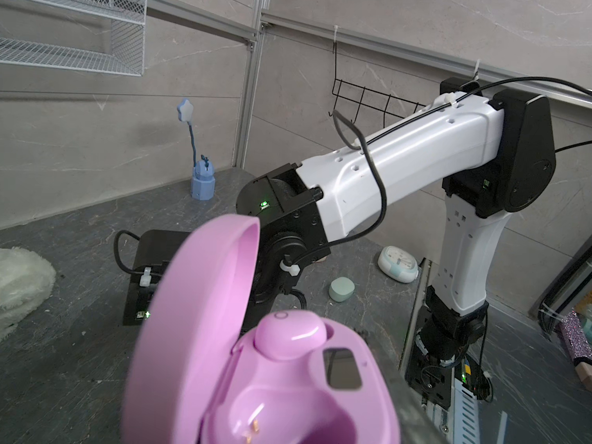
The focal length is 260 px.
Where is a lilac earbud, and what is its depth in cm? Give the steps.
Position in the image: (292, 332)
Opposite edges: (254, 339), (326, 330)
Apparent size = sqrt((326 - 254)^2 + (339 - 330)^2) = 73 px
Physical size ≈ 2.1 cm
Depth = focal length * physical size / apparent size = 260 * 2.1 / 73 = 7.5 cm
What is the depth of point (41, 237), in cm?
48.7
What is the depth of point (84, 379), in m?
0.330
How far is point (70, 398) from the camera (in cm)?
31.1
